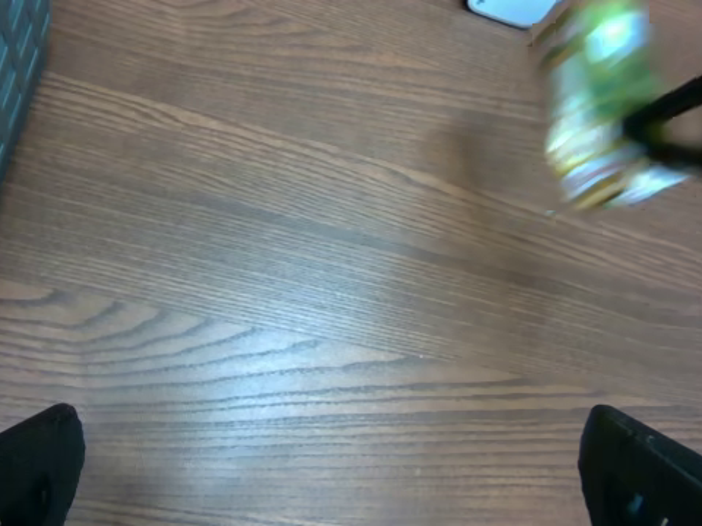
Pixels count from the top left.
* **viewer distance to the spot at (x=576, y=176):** 33.1cm
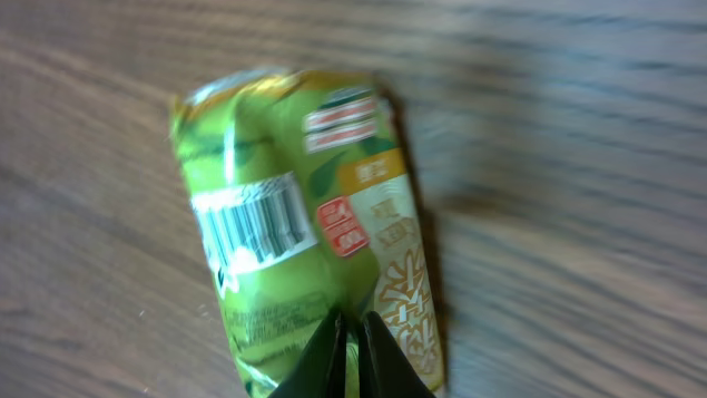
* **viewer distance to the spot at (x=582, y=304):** 11.7cm
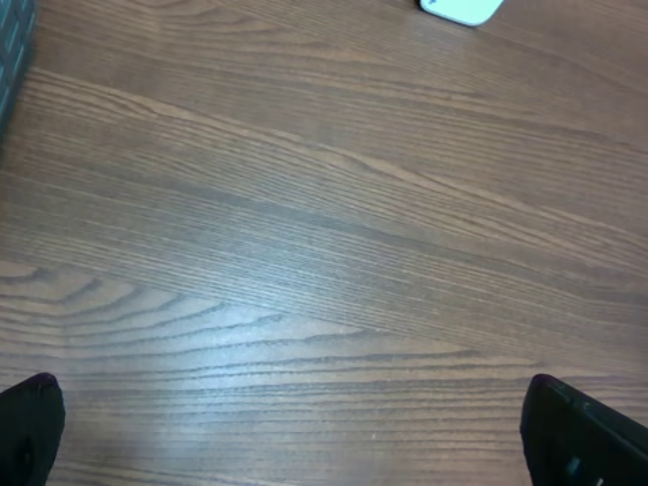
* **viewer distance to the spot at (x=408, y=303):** 39.1cm
